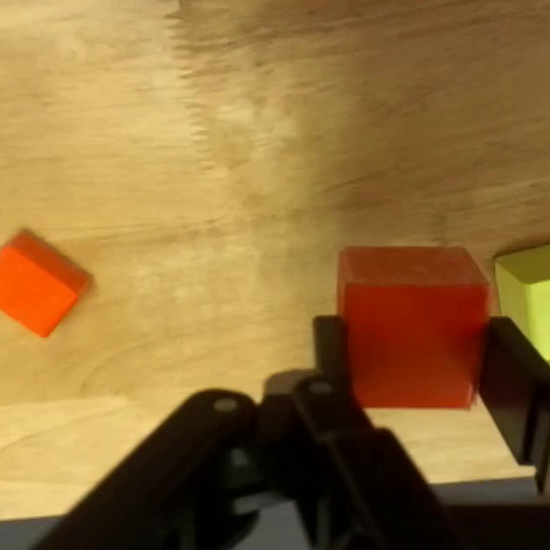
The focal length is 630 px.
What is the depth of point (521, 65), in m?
0.212
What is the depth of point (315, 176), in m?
0.233
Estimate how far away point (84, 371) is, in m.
0.280
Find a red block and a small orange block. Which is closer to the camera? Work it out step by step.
Red block: pixel (411, 289), depth ≈ 15.5 cm
Small orange block: pixel (34, 283), depth ≈ 24.0 cm
Compare the depths: 15.5 < 24.0
Closer: red block
